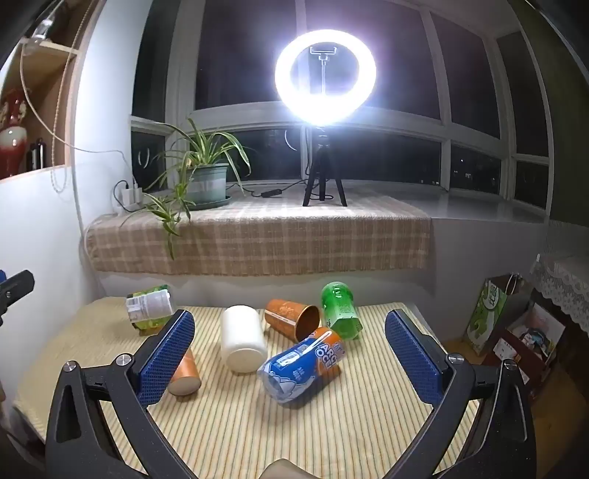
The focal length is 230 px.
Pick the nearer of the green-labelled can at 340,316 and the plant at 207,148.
green-labelled can

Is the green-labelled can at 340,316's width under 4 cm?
no

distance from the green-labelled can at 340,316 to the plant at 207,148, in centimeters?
53.4

